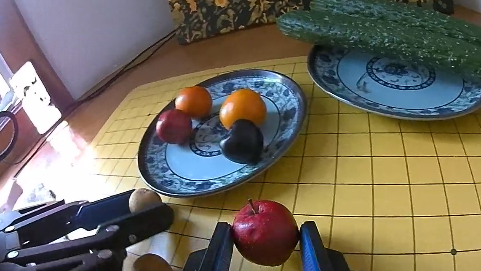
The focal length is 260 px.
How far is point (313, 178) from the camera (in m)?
0.163
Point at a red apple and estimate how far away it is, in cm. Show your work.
Pixel: (266, 232)
Endpoints: (264, 266), (266, 199)
Size in the image = √((266 − 264)² + (266 − 199)²) = 67 px
Actual size ≈ 3.0 cm
Distance = focal length × actual size ÷ size in the image = 260 × 3.0 ÷ 67 = 11.6 cm
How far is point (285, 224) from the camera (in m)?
0.111
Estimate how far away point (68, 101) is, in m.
0.448
